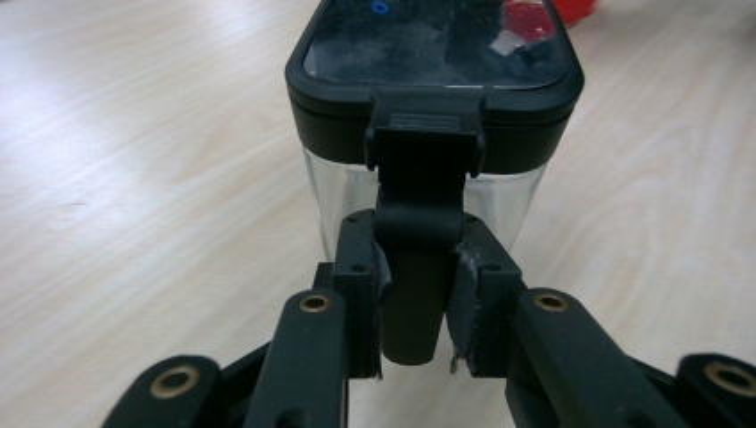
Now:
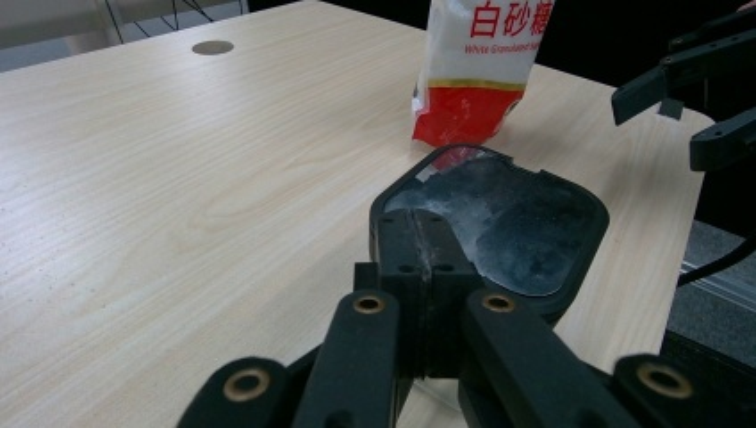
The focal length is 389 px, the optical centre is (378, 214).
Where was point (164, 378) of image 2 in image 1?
[269, 235]
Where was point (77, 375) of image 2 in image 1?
[184, 231]
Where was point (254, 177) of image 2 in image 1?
hidden
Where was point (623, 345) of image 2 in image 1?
out of view
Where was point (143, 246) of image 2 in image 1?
[227, 125]
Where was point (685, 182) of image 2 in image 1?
out of view
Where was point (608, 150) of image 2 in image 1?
[727, 28]
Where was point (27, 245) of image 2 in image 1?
[116, 125]
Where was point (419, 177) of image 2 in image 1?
moved
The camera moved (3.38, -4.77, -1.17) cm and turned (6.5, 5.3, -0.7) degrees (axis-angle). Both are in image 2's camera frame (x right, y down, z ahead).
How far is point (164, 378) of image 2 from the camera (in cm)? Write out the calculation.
Same point in image 1: (269, 235)
Lens distortion: small
With the camera's turn undone = (269, 235) rotated by (-6.5, -5.3, 0.7) degrees = (227, 279)
Shift in y = 279 - 378 = -99 px
Pixels from centre = 279 - 214 = 65 px
Depth = (focal length × move down - pixels from centre × move ahead) / shift = (389 × (-4.77) - 65 × (-1.17)) / (-99) = (-1855.53 - (-76.05)) / (-99) = -1779.48 / (-99) = 18.0 cm
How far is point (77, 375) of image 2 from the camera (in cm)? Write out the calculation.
Same point in image 1: (184, 231)
Lens distortion: small
With the camera's turn undone = (184, 231) rotated by (-6.5, -5.3, 0.7) degrees = (134, 275)
Shift in y = 275 - 375 = -100 px
Pixels from centre = 275 - 214 = 61 px
Depth = (focal length × move down - pixels from centre × move ahead) / shift = (389 × (-4.77) - 61 × (-1.17)) / (-100) = (-1855.53 - (-71.37)) / (-100) = -1784.16 / (-100) = 17.8 cm
